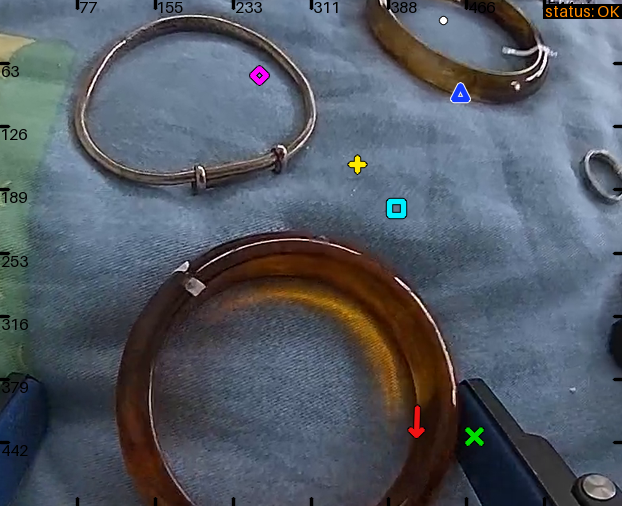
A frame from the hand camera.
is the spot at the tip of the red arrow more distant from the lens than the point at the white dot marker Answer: No.
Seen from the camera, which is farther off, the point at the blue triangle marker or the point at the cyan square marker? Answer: point at the blue triangle marker
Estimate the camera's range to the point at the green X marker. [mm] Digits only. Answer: 97
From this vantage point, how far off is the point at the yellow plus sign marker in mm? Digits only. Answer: 133
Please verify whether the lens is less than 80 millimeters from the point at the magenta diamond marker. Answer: No.
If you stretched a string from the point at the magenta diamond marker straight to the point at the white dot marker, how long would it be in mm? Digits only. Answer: 87
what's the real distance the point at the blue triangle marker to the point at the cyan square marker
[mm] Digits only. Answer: 58
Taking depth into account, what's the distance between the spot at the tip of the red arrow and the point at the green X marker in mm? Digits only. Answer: 13
